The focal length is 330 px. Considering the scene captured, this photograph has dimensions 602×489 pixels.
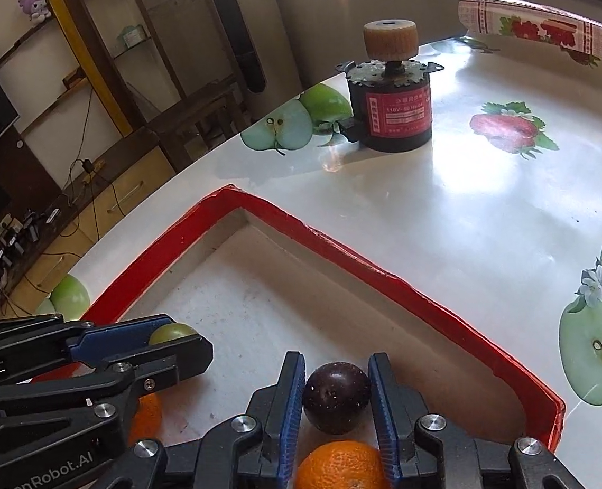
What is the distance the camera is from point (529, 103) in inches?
9.00

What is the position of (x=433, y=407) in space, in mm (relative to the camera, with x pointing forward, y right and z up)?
(110, 52, -64)

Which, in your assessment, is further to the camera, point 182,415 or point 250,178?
point 250,178

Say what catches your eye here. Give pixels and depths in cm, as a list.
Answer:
- worktop [509,210]: 16.2 cm
- dark plum [337,398]: 10.2 cm
- motor [395,113]: 19.8 cm

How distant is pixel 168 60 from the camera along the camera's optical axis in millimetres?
1514

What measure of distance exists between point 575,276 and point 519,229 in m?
0.043

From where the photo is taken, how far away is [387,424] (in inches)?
2.97

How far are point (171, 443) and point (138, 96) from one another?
1.938 metres

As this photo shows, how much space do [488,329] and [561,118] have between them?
0.228 m

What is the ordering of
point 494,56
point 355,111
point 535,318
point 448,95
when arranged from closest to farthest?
1. point 535,318
2. point 355,111
3. point 448,95
4. point 494,56

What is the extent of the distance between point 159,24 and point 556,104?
186.4 centimetres

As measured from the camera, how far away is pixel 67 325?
12.6cm

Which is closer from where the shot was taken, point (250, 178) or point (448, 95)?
point (250, 178)

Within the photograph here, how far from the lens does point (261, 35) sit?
1.490 meters

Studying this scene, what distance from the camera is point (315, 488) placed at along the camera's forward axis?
0.259 feet

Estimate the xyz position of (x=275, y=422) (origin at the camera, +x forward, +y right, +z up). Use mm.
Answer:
(78, -8, -47)

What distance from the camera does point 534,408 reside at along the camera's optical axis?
0.082 metres

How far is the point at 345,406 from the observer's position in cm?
10.1
